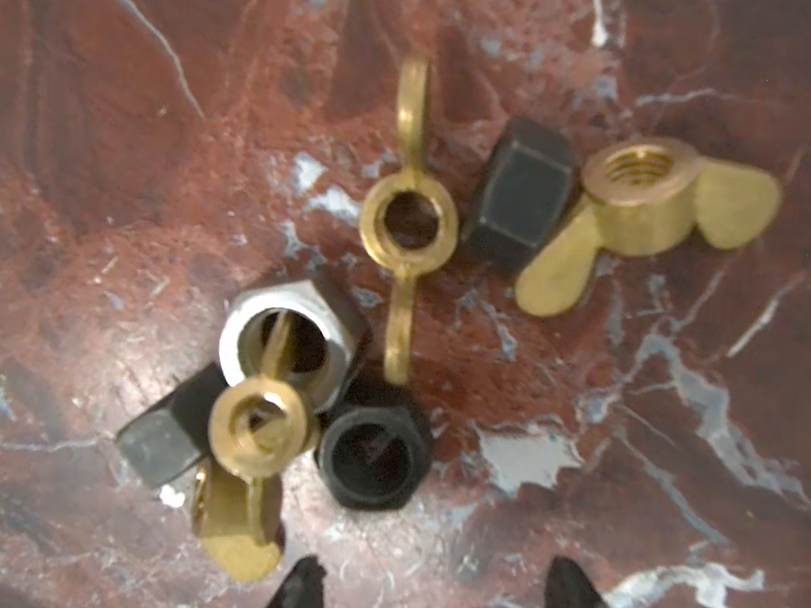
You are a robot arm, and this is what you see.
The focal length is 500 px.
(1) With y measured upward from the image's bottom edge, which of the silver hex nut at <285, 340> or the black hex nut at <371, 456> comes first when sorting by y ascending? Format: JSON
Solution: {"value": "the black hex nut"}
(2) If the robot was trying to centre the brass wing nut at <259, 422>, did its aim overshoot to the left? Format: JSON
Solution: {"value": "no"}
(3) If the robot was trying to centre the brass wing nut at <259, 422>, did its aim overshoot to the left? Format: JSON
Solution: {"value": "no"}
